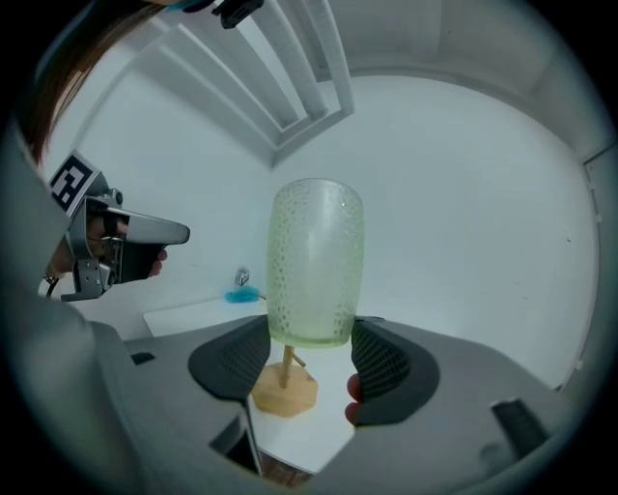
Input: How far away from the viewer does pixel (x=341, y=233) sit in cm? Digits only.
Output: 8.9
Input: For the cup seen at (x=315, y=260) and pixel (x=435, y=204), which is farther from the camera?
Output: pixel (x=435, y=204)
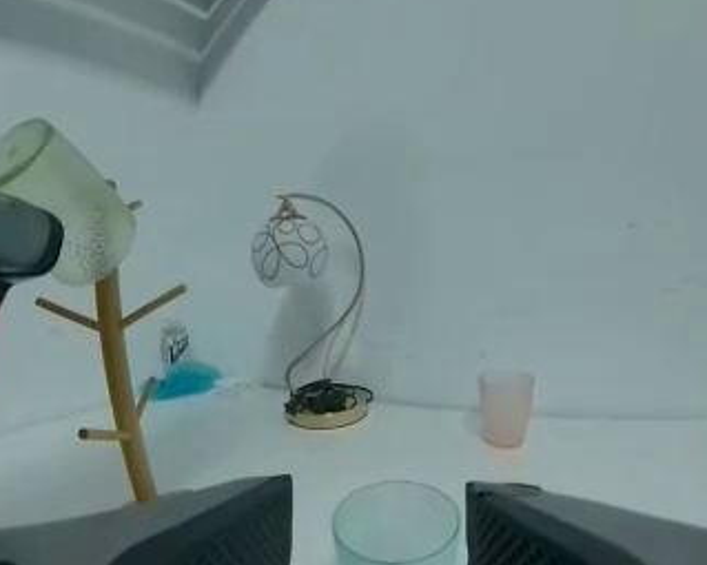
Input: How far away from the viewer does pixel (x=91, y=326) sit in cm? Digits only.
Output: 24.4
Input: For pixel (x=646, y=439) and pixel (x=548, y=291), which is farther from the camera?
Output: pixel (x=548, y=291)
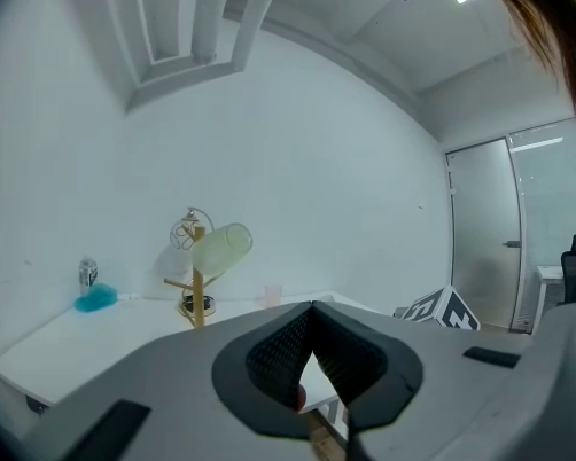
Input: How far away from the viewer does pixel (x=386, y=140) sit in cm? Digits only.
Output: 122.3
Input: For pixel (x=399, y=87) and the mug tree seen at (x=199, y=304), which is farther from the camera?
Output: pixel (x=399, y=87)
